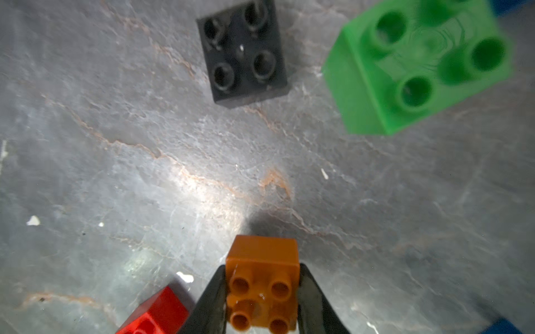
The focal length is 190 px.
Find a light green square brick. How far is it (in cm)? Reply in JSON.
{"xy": [416, 66], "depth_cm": 4.9}
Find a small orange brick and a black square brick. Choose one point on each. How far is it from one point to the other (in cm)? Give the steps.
Small orange brick: at (262, 283), depth ~ 8.0 cm
Black square brick: at (243, 55), depth ~ 7.3 cm
Offset in the image plane ~ 8.8 cm
Depth offset = 8.0 - 7.3 = 0.7 cm
Straight-line distance = sqrt(offset in the image plane**2 + depth offset**2) = sqrt(8.8**2 + 0.7**2) = 8.8 cm
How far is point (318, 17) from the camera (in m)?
0.09
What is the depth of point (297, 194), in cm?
10.0
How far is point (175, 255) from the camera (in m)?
0.12
